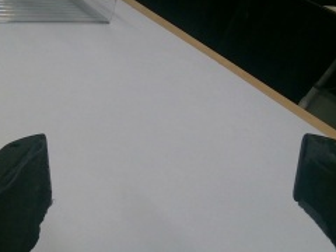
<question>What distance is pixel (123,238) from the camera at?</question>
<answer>7 inches</answer>
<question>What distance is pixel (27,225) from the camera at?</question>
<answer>3 inches</answer>
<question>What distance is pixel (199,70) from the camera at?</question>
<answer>17 inches</answer>
